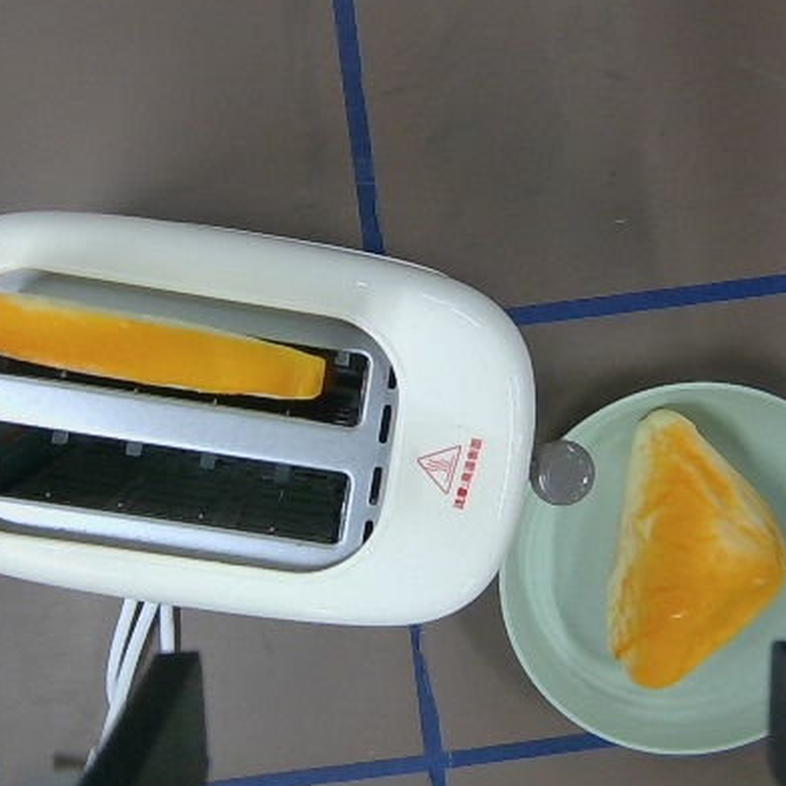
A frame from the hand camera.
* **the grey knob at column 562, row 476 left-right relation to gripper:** Right.
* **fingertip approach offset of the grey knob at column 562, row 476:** 0.183 m.
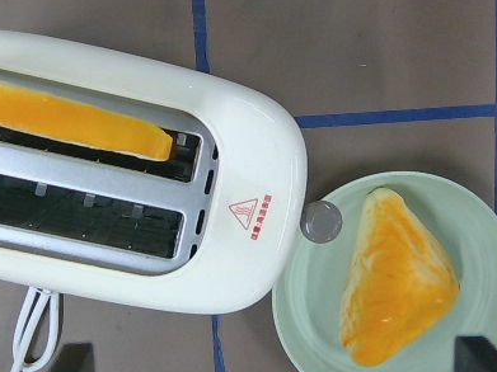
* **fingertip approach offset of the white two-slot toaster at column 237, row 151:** 0.150 m.
